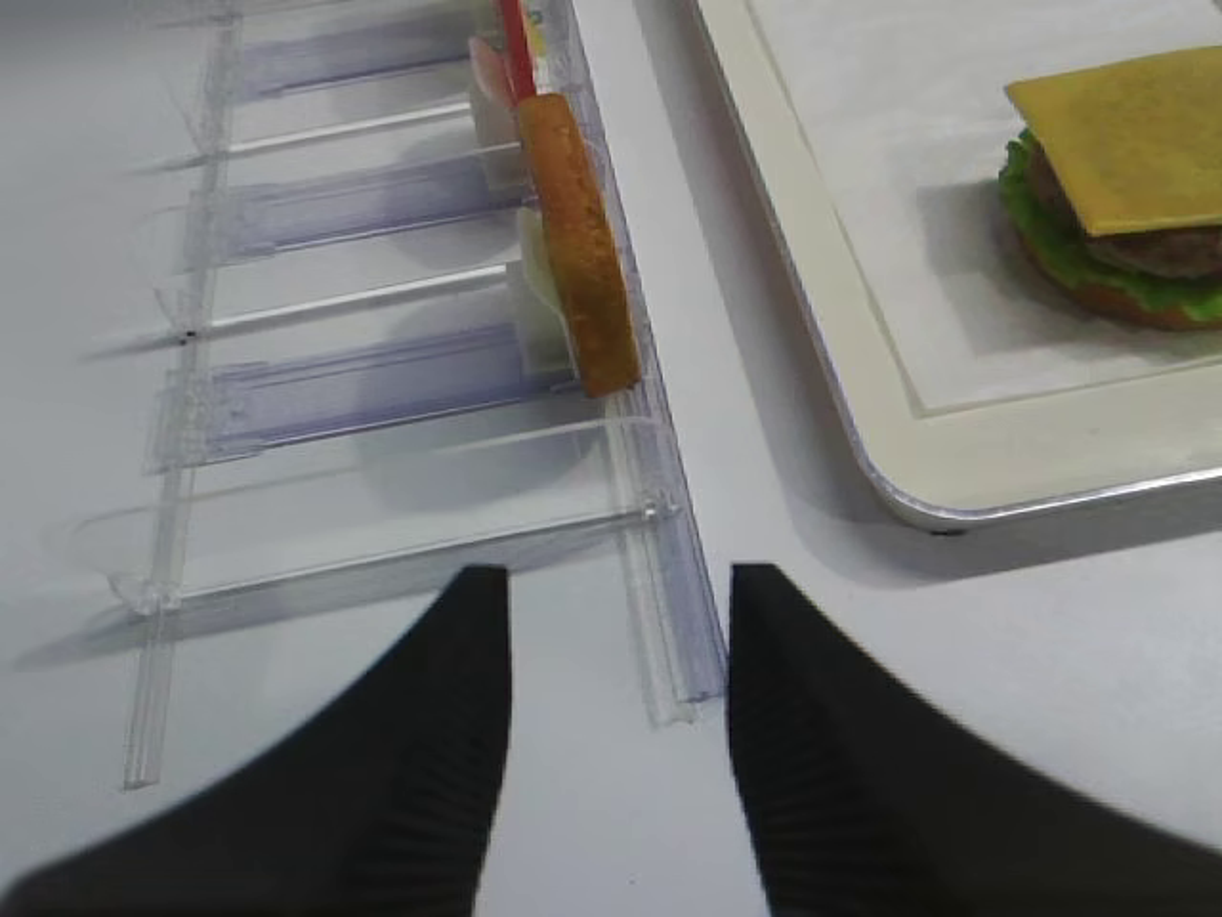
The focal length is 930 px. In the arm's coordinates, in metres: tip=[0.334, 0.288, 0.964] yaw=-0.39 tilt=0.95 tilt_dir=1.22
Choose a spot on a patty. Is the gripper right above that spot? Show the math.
Patty: at (1169, 253)
Where the gripper would land: (647, 843)
Gap right in the image ≈ 0.174 m
Gap up in the image ≈ 0.168 m
Image right, in the arm's axes = (cos(yaw), sin(yaw)) = (cos(-0.39), sin(-0.39)) = (0.925, -0.380)
Image up, in the arm's axes = (-sin(yaw), cos(yaw)) = (0.380, 0.925)
Move = gap right × image right + gap up × image up = 0.174 × (0.925, -0.380) + 0.168 × (0.380, 0.925) = (0.225, 0.089) m
Target = tip + move = (0.334, 0.288) + (0.225, 0.089) = (0.559, 0.377) m
Distance to move = √(0.225² + 0.089²) = 0.242 m
Lined up (within 0.02 m)? 0.242 ≥ 0.02, so no
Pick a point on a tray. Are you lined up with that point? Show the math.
Tray: at (999, 459)
Where the gripper would land: (647, 843)
Gap right in the image ≈ 0.120 m
Gap up in the image ≈ 0.114 m
Image right, in the arm's axes = (cos(yaw), sin(yaw)) = (cos(-0.39), sin(-0.39)) = (0.925, -0.380)
Image up, in the arm's axes = (-sin(yaw), cos(yaw)) = (0.380, 0.925)
Move = gap right × image right + gap up × image up = 0.120 × (0.925, -0.380) + 0.114 × (0.380, 0.925) = (0.154, 0.060) m
Target = tip + move = (0.334, 0.288) + (0.154, 0.060) = (0.488, 0.348) m
Distance to move = √(0.154² + 0.060²) = 0.165 m
Lined up (within 0.02 m)? 0.165 ≥ 0.02, so no
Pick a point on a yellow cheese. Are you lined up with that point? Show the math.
Yellow cheese: at (1131, 132)
Where the gripper would land: (647, 843)
Gap right in the image ≈ 0.172 m
Gap up in the image ≈ 0.215 m
Image right, in the arm's axes = (cos(yaw), sin(yaw)) = (cos(-0.39), sin(-0.39)) = (0.925, -0.380)
Image up, in the arm's axes = (-sin(yaw), cos(yaw)) = (0.380, 0.925)
Move = gap right × image right + gap up × image up = 0.172 × (0.925, -0.380) + 0.215 × (0.380, 0.925) = (0.241, 0.134) m
Target = tip + move = (0.334, 0.288) + (0.241, 0.134) = (0.575, 0.422) m
Distance to move = √(0.241² + 0.134²) = 0.276 m
Lined up (within 0.02 m)? 0.276 ≥ 0.02, so no
